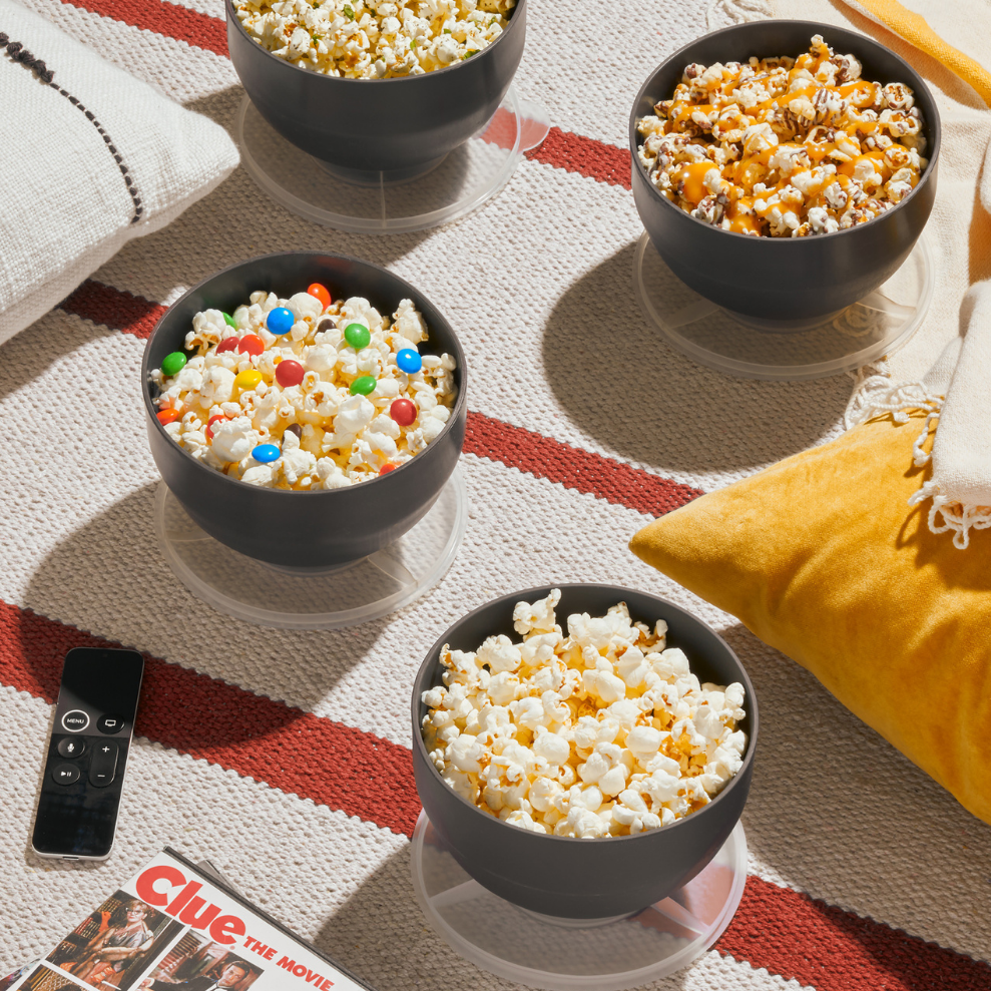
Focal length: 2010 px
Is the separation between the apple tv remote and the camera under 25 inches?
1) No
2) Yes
1) No
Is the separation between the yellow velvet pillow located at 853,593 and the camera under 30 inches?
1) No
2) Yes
1) No
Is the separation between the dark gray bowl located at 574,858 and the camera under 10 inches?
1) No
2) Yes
1) No
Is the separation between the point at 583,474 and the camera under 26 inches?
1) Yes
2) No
2) No
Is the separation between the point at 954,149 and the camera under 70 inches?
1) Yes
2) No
1) Yes
